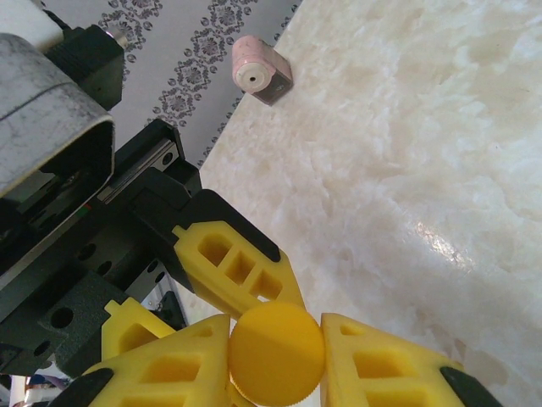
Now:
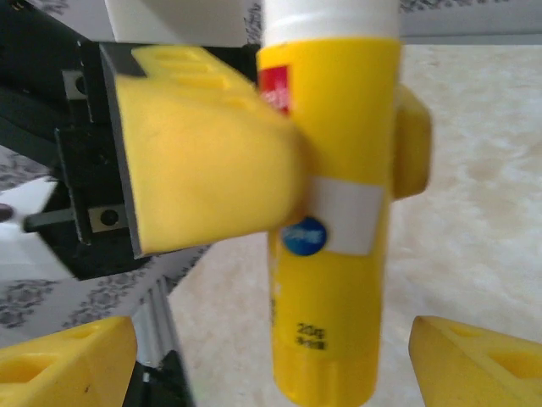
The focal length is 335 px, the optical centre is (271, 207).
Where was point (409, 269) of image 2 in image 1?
[397, 188]
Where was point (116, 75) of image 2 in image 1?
moved
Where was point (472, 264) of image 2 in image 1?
[471, 176]
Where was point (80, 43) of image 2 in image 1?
moved
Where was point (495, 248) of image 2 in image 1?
[500, 153]
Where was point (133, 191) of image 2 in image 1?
moved
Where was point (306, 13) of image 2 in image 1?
out of view
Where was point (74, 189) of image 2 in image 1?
moved
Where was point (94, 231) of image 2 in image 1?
moved
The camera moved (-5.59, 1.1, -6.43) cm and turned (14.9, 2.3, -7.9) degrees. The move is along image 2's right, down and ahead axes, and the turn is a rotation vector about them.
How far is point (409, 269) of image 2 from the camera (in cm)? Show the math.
Same point in image 1: (397, 188)
Lens distortion: small
With the camera's turn undone = (397, 188) rotated by (-14.9, -2.3, 7.9) degrees = (380, 292)
Disparity in x = 380 − 409 = -29 px
Pixels from centre = 380 − 271 = 109 px
Depth = (focal length × move right − pixels from centre × move ahead) / disparity = (335 × (-5.59) − 109 × (-6.43)) / (-29) = (-1872.65 − (-700.87)) / (-29) = -1171.78 / (-29) = 40.4 cm
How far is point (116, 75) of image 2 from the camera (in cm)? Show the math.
Same point in image 1: it moved, so can't triangulate
Depth ≈ 6.2 cm
